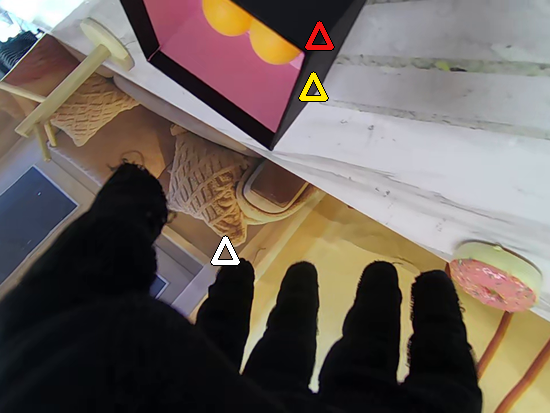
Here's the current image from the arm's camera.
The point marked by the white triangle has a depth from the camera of 55.1 cm.
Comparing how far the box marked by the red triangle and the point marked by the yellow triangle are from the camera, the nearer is the box marked by the red triangle.
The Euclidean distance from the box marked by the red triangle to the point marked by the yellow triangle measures 7.9 cm.
